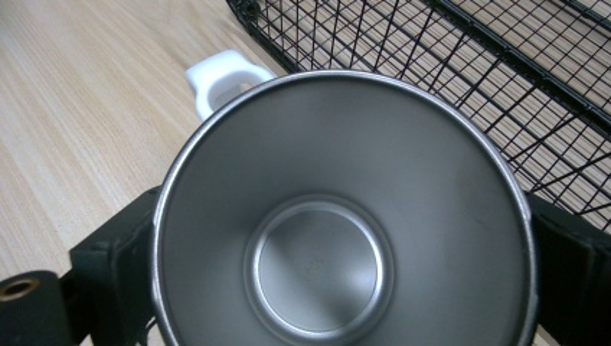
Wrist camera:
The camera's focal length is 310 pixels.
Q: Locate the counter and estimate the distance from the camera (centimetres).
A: (79,114), 19.5 centimeters
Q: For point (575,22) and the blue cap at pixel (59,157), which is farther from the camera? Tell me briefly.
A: This photo doesn't show any blue cap.
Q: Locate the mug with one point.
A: (339,216)
